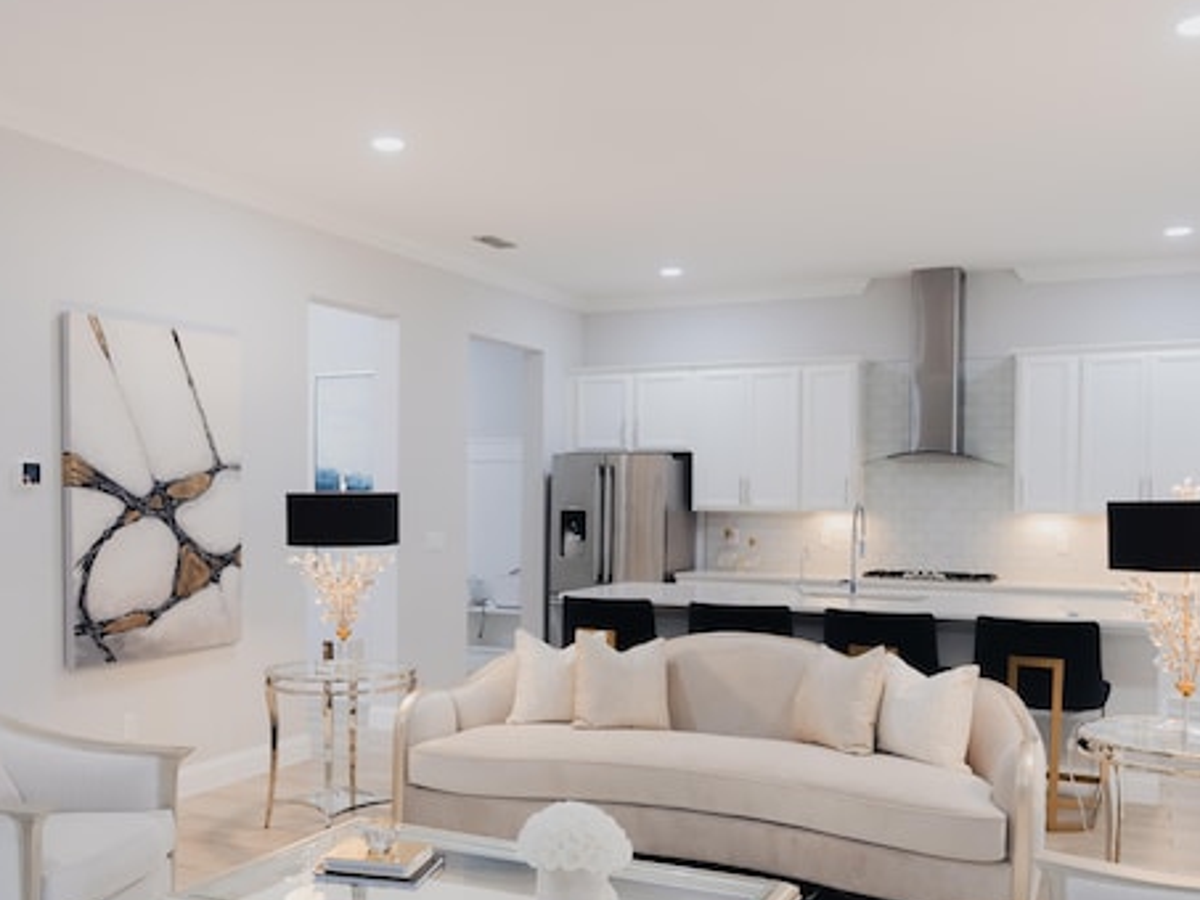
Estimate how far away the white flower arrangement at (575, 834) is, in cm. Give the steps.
Edge pixels: (516, 839), (633, 849)
Actual size: about 29.2 cm
Apparent size = sqrt((633 - 516)^2 + (849 - 839)^2) = 117 px
Focal length: about 1180 px
Distance = focal length * actual size / apparent size = 1180 * 29.2 / 117 = 294.5 cm
